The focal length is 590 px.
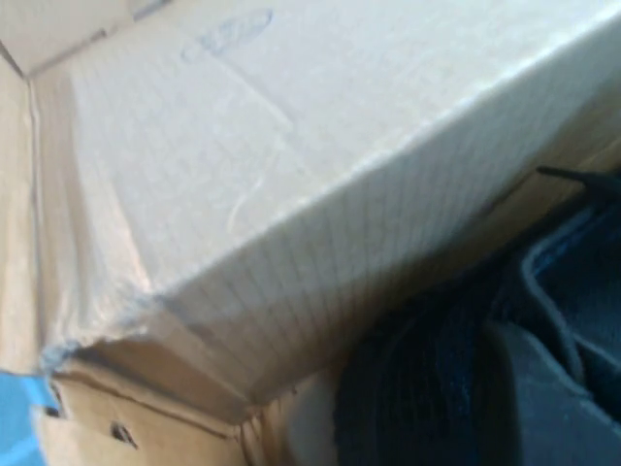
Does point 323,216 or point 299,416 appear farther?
point 299,416

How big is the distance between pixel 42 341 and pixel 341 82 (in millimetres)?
84

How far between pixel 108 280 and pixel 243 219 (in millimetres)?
29

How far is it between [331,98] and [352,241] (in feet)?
0.11

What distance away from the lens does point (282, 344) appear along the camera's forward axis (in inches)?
6.64

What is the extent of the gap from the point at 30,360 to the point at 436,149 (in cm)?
9.1

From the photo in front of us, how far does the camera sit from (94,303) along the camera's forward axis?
0.11 m

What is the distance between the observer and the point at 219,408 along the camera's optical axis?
18.8cm

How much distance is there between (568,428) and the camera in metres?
0.07

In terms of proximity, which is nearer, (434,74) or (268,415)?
(434,74)

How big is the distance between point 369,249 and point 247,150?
1.56 inches

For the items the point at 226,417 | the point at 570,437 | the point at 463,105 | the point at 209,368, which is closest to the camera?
the point at 570,437

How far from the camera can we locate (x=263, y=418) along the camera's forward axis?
0.22 metres

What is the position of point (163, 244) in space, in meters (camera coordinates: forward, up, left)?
(0.118, 0.000, 0.029)

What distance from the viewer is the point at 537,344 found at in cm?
9.7

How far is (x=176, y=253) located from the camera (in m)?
0.12

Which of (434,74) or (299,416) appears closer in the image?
(434,74)

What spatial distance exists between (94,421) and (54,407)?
0.01 m

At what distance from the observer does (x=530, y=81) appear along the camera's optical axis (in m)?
0.12

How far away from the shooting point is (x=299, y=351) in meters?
0.18

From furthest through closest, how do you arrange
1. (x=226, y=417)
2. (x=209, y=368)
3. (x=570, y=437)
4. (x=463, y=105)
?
(x=226, y=417) → (x=209, y=368) → (x=463, y=105) → (x=570, y=437)

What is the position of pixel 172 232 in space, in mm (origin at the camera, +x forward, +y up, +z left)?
(119, 3, 27)

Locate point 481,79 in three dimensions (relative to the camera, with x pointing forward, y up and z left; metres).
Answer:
(0.119, 0.033, -0.035)
